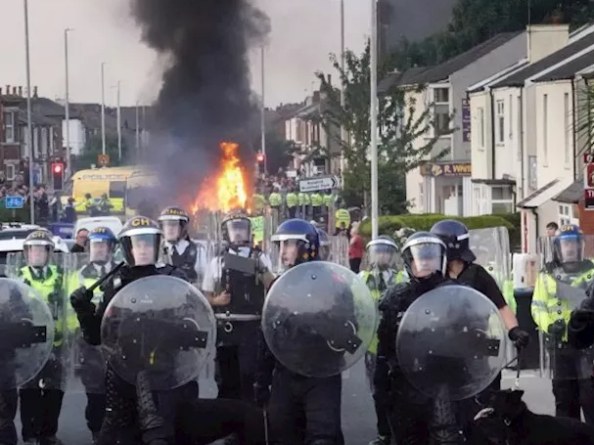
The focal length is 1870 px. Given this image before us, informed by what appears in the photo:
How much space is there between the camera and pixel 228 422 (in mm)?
11445

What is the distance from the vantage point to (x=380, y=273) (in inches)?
632

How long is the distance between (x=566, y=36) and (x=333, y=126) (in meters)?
8.00

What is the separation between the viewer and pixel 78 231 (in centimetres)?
2546

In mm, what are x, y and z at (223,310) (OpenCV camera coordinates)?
(-585, 702, 14898)

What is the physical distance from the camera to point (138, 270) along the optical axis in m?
11.0

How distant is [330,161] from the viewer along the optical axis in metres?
72.9

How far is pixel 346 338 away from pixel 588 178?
12.4m

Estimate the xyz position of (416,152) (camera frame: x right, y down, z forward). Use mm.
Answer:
(3574, -2110, 56176)

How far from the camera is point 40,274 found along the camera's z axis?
50.0 ft

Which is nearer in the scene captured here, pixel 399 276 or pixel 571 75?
pixel 399 276

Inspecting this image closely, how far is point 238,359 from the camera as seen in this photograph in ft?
49.4

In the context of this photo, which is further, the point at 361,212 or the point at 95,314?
the point at 361,212

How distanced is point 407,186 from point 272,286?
201ft

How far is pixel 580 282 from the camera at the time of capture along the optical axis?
14.3 metres

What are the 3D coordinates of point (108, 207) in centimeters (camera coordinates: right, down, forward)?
(-519, -40, 5128)

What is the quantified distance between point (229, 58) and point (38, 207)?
20.3 meters

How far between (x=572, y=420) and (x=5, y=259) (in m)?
6.52

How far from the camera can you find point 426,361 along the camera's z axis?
10.6 meters

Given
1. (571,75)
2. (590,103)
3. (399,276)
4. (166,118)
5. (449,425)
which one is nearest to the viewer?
(449,425)

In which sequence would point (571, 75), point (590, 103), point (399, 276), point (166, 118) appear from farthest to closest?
point (166, 118)
point (571, 75)
point (590, 103)
point (399, 276)

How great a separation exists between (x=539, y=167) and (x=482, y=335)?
4050 cm
